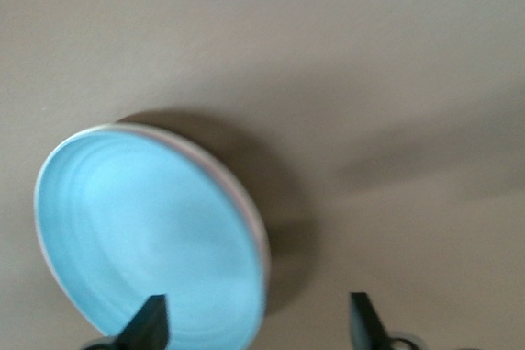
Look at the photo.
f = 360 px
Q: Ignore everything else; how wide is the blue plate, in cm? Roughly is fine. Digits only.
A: 20
